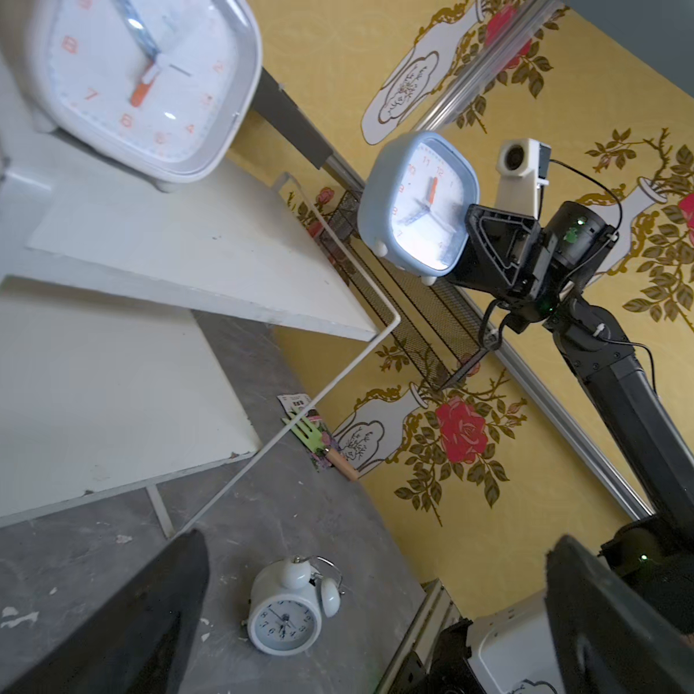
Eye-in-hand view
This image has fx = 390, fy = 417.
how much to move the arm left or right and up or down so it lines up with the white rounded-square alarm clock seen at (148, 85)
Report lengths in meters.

About 0.100 m to the left and 0.104 m up.

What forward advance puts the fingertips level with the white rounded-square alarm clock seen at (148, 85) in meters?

About 0.143 m along the axis.

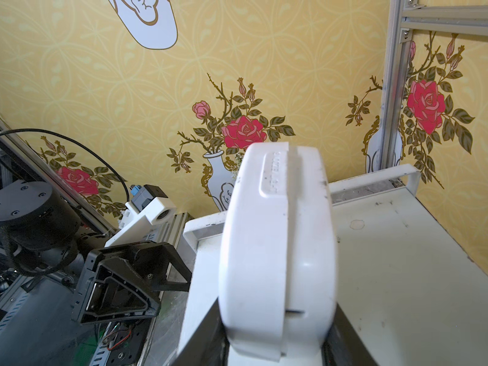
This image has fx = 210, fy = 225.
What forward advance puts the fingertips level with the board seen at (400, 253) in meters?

About 0.050 m along the axis.

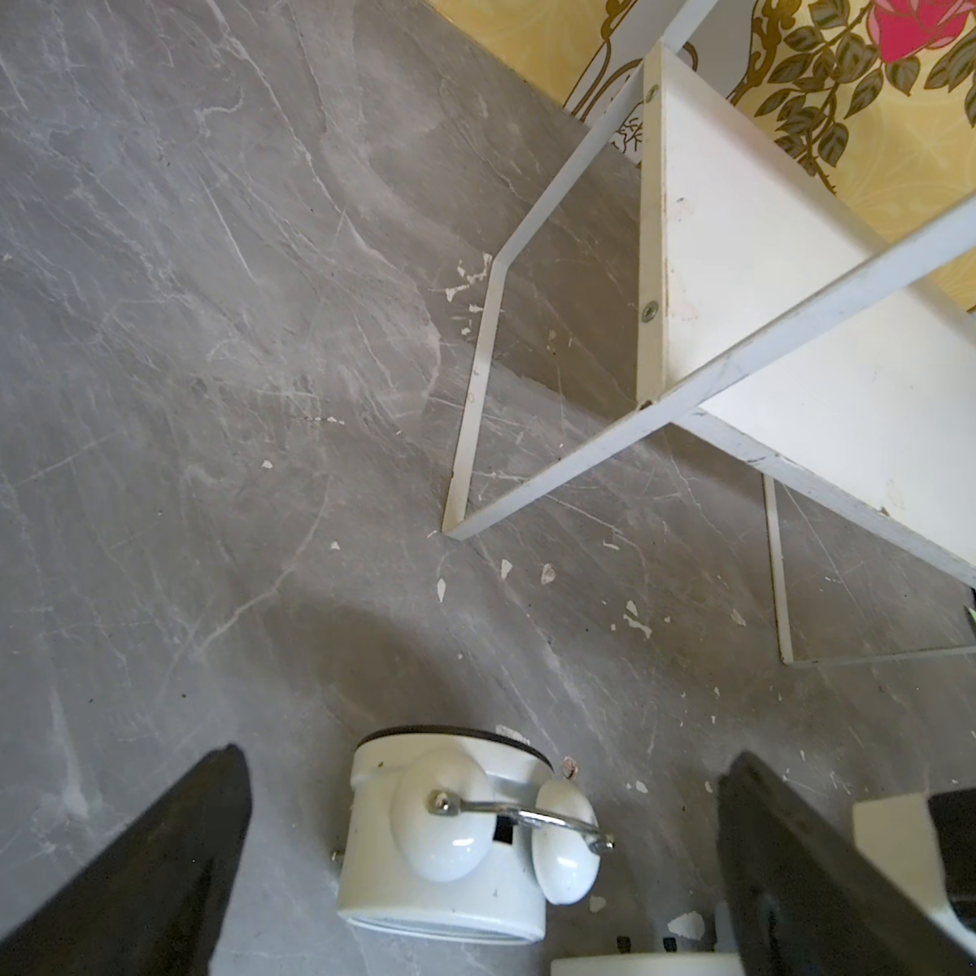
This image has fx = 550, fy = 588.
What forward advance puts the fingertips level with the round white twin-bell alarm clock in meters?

About 0.036 m along the axis.

